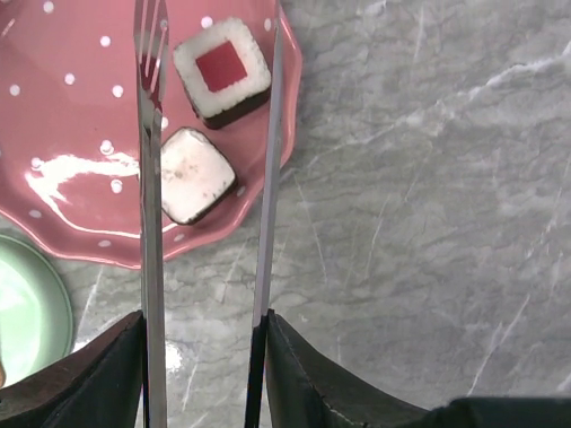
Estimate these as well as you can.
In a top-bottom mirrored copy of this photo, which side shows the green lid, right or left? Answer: left
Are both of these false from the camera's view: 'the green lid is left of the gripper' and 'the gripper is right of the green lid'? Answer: no
